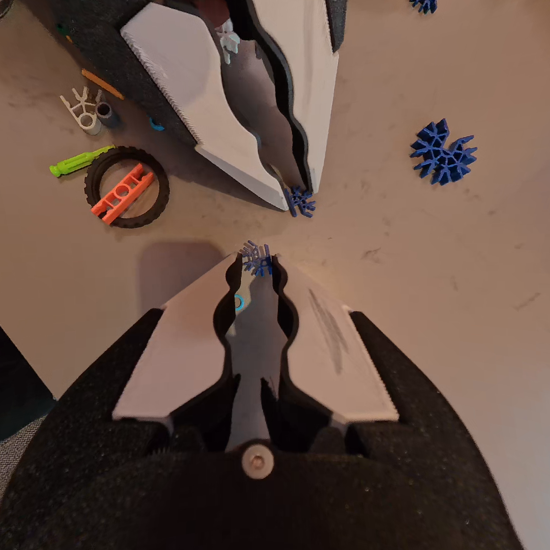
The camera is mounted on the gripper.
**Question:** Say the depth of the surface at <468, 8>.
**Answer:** roughly 187 mm

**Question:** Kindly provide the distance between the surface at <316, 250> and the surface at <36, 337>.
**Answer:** roughly 169 mm

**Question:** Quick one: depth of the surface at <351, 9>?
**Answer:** roughly 178 mm

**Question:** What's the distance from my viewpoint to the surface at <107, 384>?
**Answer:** roughly 66 mm

